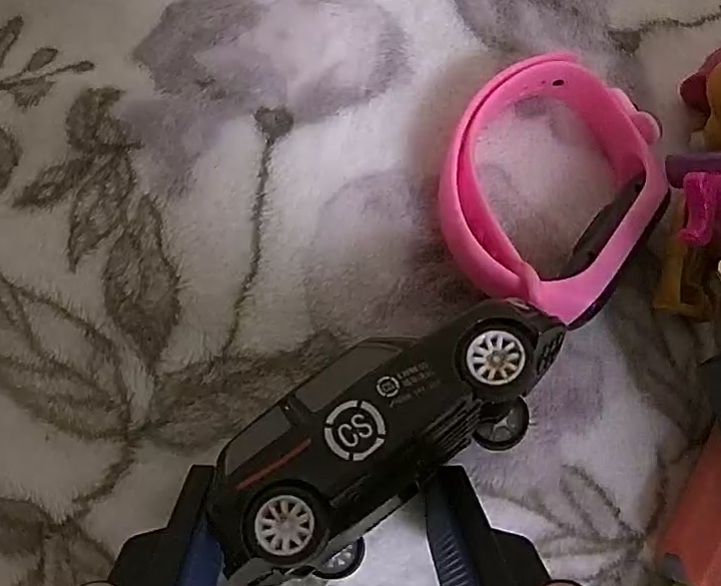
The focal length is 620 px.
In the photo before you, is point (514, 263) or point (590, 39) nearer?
point (514, 263)

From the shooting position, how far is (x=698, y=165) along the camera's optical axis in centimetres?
12.1

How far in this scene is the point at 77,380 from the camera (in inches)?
4.82

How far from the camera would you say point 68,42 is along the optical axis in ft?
0.463

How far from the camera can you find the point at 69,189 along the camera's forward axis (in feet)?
0.434

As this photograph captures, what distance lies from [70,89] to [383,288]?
3.64 inches

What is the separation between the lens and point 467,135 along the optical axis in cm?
13.0

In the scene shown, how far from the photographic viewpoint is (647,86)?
0.495 feet

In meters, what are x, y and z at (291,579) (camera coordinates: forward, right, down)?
(0.117, -0.014, 0.059)

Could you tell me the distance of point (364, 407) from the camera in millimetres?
101

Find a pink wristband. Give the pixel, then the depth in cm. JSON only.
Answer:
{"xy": [545, 199], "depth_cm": 14.0}

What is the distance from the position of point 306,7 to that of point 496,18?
50mm

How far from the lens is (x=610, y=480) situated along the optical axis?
0.127 meters

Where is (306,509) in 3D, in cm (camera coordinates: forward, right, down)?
(9.5, -0.8, 3.5)

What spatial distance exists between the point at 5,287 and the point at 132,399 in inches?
1.63

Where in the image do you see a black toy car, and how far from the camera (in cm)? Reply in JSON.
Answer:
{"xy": [385, 440], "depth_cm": 9.8}

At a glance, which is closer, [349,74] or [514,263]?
[514,263]

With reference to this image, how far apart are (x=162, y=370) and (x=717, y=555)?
0.413 feet
